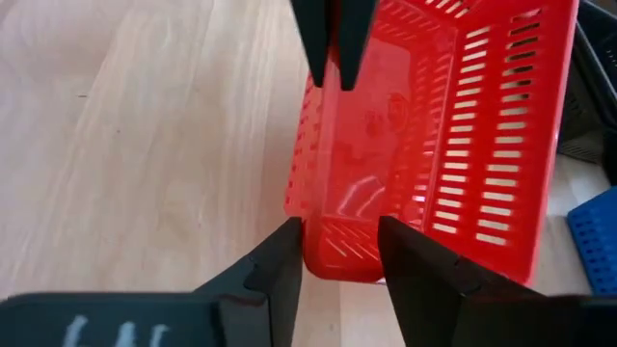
Which side edge of the frame is the red basket near column 425, row 149 farthest from: left or right?
Left.

Sweeping your eyes across from the left edge, would the blue basket near column 592, row 218 be seen after or before the midpoint?
After.

If the frame stays fixed, which way must the picture move to put the blue basket near column 592, row 218 in the centre, right or left?
Left.

From the middle of the image, which direction, right or left, should a sideways sweep go so that it meets the red basket near column 425, row 149 on its way to the border?
Right.

